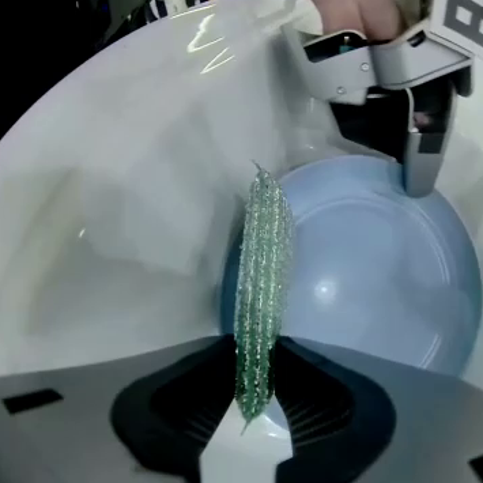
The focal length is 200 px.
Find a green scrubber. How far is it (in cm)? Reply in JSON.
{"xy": [261, 293], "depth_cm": 9.9}
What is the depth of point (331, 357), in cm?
7.2
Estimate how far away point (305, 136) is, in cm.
22.6
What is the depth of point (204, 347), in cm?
8.2
